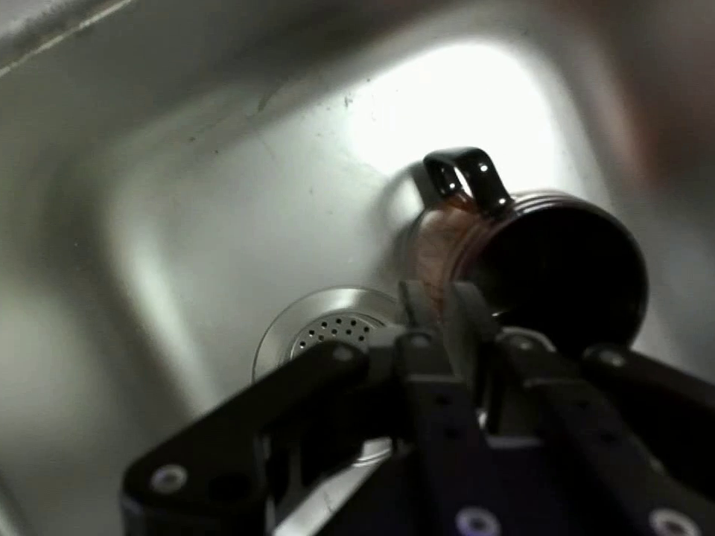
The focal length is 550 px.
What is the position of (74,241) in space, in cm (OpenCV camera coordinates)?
(-14.0, -1.3, 26.2)

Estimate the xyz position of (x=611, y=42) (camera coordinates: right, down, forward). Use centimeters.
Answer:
(14.1, -12.6, 31.3)

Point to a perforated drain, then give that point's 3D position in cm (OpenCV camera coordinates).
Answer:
(332,328), at (-1.5, 3.7, 32.8)

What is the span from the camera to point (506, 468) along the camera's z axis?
9.0 cm

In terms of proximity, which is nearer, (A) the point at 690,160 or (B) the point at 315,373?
(B) the point at 315,373

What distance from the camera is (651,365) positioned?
0.121 metres

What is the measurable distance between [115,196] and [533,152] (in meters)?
0.237

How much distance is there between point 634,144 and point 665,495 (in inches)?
11.77

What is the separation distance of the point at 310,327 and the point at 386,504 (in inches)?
9.65

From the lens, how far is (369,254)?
12.77 inches

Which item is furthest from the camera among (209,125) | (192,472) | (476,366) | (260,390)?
(209,125)

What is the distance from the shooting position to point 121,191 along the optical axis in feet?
0.927

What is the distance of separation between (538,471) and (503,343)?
0.136ft

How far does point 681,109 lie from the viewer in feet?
1.053

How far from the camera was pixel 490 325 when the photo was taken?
14.1cm

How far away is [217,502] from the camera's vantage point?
3.33 inches

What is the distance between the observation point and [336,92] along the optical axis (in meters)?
0.302

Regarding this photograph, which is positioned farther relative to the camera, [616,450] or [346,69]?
[346,69]

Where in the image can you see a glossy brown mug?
(541,246)
